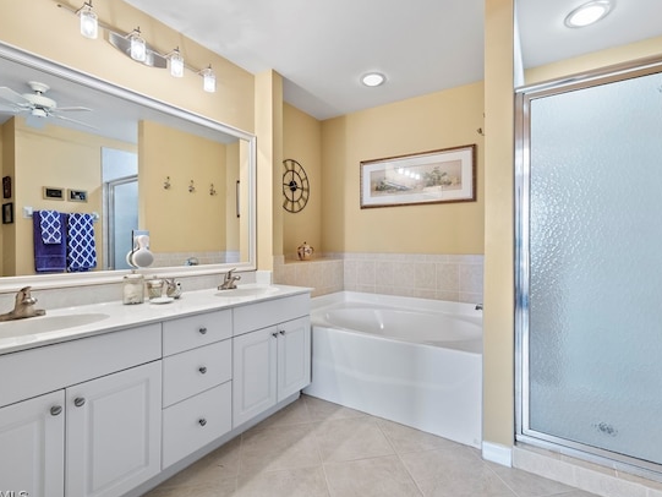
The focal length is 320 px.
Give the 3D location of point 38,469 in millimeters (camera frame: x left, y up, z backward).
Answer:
(949, -718, -1057)

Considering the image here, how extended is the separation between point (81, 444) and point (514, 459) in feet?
6.22

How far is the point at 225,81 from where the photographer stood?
2.38 metres

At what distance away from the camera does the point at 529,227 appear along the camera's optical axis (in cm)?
163

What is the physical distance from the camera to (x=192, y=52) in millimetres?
2164

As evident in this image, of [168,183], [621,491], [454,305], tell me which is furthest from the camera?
[454,305]

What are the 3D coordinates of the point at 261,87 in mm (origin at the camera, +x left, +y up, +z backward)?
(546, 1264, -2557)

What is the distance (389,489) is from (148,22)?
282cm

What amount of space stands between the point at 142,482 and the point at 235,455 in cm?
48

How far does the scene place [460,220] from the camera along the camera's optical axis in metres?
2.77

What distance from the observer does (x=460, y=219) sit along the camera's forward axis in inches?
109

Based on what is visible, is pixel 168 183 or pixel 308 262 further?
pixel 308 262

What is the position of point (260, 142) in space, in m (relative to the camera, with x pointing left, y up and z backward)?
(0.56, 0.84, -2.57)

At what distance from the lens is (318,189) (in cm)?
353

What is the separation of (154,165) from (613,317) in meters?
2.57

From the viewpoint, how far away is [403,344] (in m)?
2.00

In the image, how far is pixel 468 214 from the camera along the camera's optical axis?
273 cm

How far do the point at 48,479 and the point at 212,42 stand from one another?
2409 mm

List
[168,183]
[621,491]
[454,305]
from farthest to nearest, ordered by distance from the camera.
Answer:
[454,305] > [168,183] > [621,491]

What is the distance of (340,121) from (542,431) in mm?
3060

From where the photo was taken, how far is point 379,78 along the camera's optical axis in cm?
264

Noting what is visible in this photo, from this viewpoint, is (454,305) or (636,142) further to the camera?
(454,305)

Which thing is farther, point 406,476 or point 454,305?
point 454,305
